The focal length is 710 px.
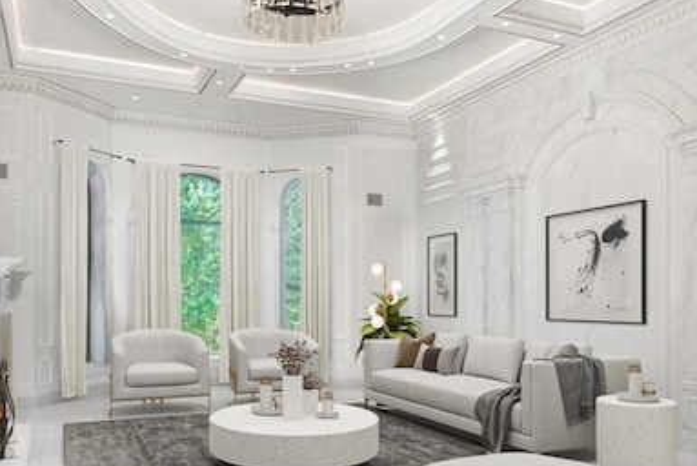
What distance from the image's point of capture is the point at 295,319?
9.38 metres

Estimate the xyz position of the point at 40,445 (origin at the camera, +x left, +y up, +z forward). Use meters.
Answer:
(2.27, -1.58, 5.33)

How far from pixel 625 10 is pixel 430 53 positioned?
1966 mm

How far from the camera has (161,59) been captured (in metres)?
7.34

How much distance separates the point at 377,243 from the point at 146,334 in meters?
3.02

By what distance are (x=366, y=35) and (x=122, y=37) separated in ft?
7.22

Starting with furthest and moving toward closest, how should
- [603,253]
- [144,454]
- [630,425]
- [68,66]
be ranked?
[68,66], [603,253], [144,454], [630,425]

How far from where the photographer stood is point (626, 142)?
18.7 ft

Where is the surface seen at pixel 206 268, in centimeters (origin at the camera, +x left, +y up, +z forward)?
(181, -47, 927)

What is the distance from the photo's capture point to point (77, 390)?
7.62m

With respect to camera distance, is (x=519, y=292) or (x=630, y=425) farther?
(x=519, y=292)

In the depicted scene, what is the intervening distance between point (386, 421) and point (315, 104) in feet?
12.8

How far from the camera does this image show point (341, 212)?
898 cm

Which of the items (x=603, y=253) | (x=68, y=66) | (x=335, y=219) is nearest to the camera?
(x=603, y=253)

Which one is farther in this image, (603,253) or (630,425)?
(603,253)

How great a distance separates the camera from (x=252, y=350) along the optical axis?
759cm

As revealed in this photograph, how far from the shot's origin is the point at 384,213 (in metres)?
8.99

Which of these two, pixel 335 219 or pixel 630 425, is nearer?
pixel 630 425

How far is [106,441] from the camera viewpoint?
212 inches

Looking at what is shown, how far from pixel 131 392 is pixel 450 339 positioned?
298 centimetres

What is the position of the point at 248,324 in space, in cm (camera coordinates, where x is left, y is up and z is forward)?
(123, -115, 886)

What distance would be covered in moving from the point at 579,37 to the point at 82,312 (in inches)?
223

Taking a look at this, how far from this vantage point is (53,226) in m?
7.66
